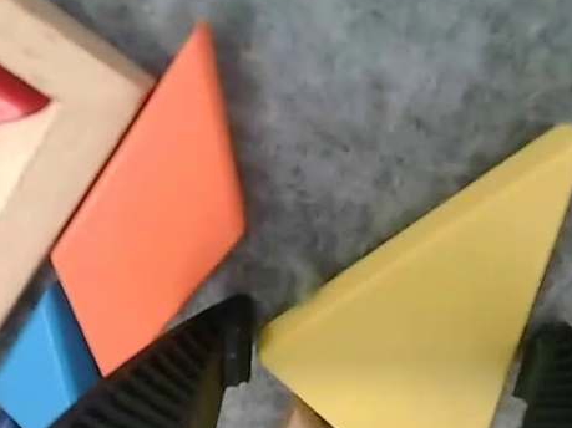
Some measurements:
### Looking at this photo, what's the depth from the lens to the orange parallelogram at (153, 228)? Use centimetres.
9.9 cm.

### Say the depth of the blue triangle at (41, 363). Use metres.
0.112 m.

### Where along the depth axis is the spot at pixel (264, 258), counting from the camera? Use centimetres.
10.8 cm.

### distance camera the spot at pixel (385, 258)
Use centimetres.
10.2 cm.

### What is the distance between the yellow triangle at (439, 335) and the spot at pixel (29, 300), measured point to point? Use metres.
0.083 m.

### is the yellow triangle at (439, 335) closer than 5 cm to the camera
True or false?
False.

